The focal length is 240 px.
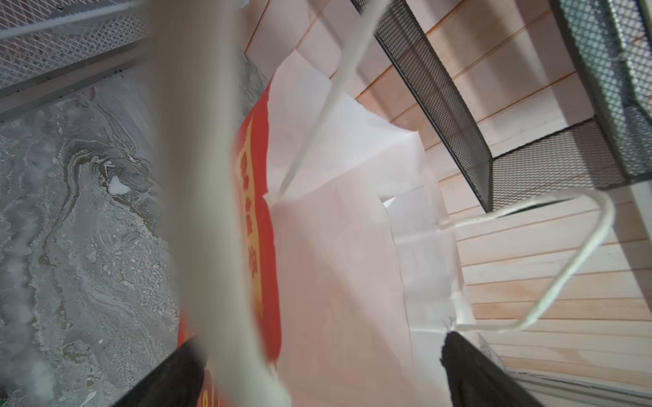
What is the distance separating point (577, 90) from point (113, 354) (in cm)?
59.0

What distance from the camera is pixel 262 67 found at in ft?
1.485

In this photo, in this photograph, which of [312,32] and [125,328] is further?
[312,32]

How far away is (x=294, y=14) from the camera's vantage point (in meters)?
0.373

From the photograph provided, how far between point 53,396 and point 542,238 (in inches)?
26.88

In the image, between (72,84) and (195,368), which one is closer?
(195,368)

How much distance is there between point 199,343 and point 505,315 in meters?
0.747

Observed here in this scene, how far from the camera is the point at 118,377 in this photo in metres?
0.239

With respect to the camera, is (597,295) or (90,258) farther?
(597,295)

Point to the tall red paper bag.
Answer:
[321, 248]

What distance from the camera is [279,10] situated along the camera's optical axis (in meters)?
0.379

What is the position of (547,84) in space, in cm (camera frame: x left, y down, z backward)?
(-27.4, -13.7, -30.5)

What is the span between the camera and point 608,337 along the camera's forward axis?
0.511 meters

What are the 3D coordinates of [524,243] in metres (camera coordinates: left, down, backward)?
(-0.374, 0.070, -0.457)

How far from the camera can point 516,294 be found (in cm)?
54.6

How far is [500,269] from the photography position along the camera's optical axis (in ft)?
1.713

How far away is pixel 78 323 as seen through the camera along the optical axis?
233 mm

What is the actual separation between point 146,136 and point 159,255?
0.146 m
